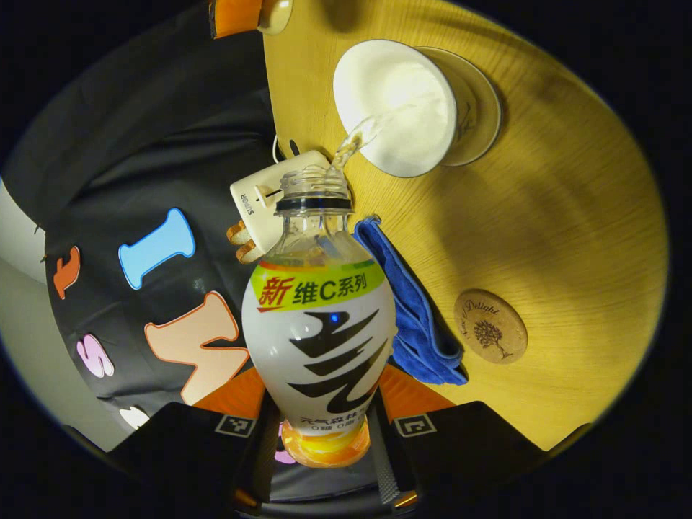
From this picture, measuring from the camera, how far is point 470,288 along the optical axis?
0.666ft

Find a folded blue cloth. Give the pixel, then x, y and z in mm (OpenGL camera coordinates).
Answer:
[415,309], at (102, -82, -317)

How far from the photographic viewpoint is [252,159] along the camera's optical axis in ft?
1.904

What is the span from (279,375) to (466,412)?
0.247 ft

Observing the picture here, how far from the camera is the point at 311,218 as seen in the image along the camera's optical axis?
87 mm

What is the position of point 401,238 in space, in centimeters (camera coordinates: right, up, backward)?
(6.9, 2.9, -28.2)

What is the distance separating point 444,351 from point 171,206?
2.472ft

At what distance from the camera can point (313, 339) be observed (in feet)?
0.219

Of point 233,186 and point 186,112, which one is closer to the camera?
point 233,186

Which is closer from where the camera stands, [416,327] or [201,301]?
[416,327]

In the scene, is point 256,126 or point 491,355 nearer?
point 491,355

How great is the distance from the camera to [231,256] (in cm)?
55.6

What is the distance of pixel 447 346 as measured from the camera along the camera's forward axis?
27.6cm

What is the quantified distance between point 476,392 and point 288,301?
376 mm

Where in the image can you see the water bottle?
[318,324]

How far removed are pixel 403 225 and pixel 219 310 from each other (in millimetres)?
474

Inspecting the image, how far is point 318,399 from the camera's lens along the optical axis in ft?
0.241

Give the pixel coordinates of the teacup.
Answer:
(401, 109)

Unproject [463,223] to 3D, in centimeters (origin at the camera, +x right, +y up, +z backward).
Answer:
(9.9, 3.5, -17.5)

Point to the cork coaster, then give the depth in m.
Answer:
(490, 326), 0.184 m

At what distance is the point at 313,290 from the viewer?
7.0 centimetres
